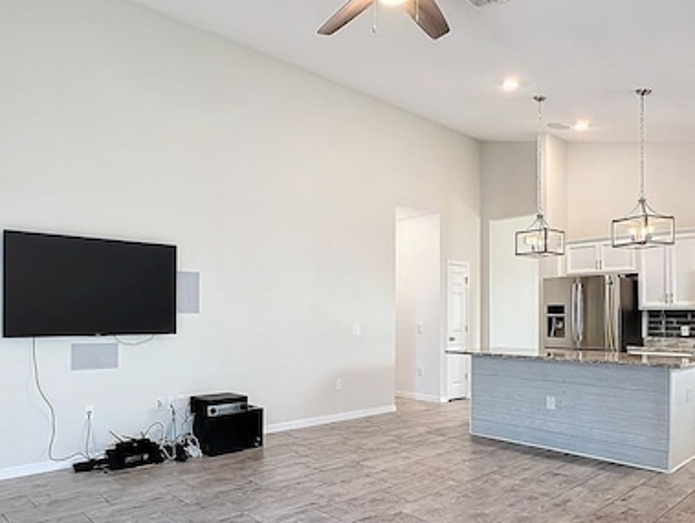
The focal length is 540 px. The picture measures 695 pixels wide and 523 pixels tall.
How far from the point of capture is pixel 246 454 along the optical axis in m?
4.91

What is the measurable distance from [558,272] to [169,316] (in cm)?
569

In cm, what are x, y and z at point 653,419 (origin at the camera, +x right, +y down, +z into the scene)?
(255, 134, 462)

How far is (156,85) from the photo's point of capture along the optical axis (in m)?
5.17

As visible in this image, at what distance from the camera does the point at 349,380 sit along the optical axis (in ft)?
22.0

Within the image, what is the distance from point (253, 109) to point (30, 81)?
221 cm

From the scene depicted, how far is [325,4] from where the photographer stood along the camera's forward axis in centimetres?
488

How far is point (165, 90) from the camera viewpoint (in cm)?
523

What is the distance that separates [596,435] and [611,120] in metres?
3.89

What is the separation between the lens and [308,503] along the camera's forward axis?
3.60m

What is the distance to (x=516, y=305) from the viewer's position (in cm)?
852

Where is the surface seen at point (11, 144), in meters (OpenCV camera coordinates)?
(-2.70, -0.93, 4.24)

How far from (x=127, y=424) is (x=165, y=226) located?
189 cm

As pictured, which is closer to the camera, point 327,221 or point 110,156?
point 110,156

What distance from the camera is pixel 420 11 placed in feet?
12.3

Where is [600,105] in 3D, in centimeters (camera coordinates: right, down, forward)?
(276, -168, 640)

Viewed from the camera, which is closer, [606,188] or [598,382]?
[598,382]

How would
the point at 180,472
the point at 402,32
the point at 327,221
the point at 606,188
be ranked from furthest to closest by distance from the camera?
the point at 606,188, the point at 327,221, the point at 402,32, the point at 180,472

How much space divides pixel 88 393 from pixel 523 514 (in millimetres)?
3596

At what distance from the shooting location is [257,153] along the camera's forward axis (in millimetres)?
5952

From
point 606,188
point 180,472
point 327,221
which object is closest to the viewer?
point 180,472

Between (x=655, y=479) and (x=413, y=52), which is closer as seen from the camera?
(x=655, y=479)

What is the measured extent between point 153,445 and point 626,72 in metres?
5.51
